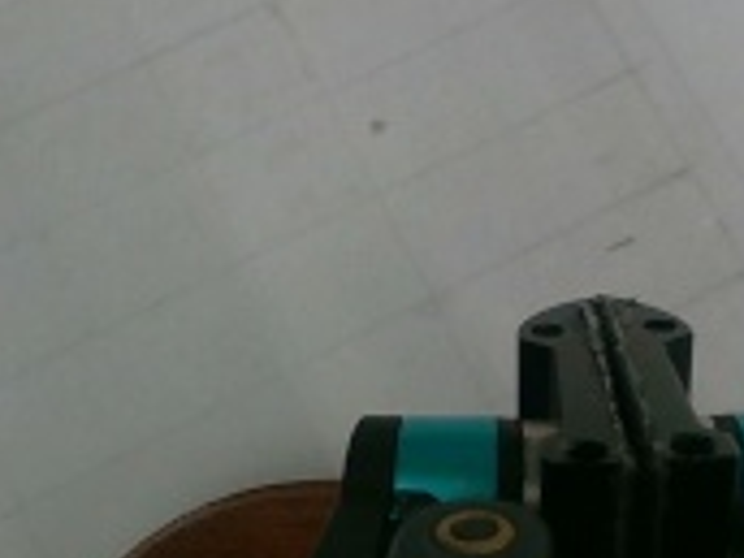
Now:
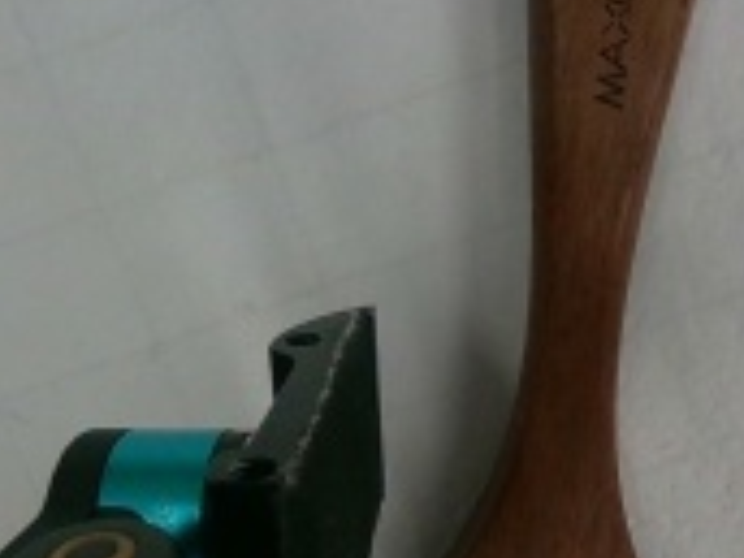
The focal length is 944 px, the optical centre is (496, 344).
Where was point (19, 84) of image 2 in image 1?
out of view
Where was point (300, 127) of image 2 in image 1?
out of view
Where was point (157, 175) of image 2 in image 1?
out of view
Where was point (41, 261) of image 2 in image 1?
out of view
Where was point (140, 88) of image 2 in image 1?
out of view
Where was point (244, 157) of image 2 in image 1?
out of view
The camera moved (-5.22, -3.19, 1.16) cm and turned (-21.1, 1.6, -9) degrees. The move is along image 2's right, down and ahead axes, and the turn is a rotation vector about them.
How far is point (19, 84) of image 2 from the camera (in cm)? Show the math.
In image 1: out of view, so can't triangulate
Estimated depth ≈ 11.9 cm
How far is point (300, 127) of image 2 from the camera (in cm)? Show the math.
In image 1: out of view, so can't triangulate
Estimated depth ≈ 12.1 cm
